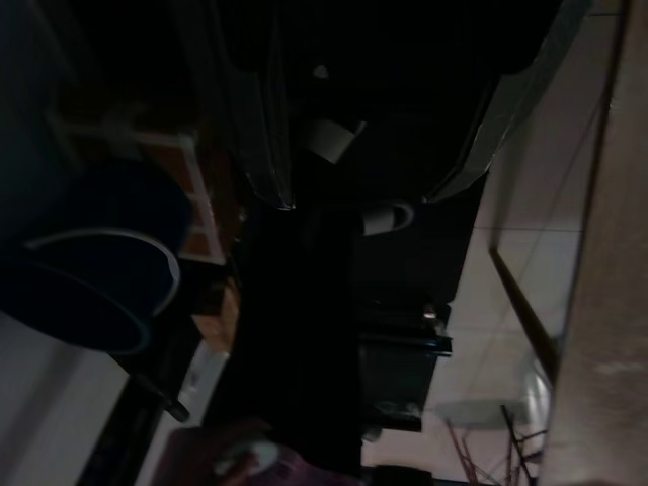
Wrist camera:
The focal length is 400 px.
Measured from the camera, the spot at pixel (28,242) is 667 millimeters away.
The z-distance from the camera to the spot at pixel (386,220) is 1248 millimeters.
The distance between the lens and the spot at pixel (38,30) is 884 millimeters.
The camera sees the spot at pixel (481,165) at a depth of 94 millimeters.
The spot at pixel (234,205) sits 1081 millimeters from the camera.
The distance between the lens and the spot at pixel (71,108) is 843 millimeters.
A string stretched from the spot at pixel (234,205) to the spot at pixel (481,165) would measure 1036 millimeters.
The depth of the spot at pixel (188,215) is 928 millimeters.
